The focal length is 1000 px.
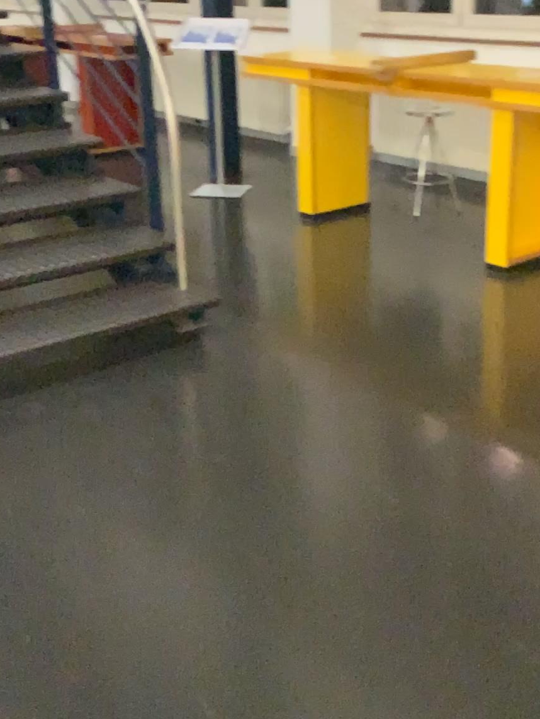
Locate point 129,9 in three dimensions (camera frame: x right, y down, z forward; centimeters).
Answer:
(-54, -136, 379)

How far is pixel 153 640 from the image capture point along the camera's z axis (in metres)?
2.24

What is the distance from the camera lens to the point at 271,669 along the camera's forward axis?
214cm

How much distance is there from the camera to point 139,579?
2454mm

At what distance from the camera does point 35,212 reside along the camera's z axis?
4.08 metres

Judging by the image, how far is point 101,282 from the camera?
13.3 ft

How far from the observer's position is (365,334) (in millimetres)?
3841

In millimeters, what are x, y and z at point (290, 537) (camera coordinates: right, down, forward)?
(54, 452, 2592)

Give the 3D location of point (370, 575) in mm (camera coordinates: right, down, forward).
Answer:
(241, 513, 2421)

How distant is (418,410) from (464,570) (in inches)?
34.8

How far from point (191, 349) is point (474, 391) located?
3.62 ft

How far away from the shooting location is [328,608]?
2.31 metres

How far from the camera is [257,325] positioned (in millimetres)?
3985

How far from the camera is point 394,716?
199 centimetres

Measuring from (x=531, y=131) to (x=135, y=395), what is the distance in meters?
2.27

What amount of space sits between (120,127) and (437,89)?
147 cm
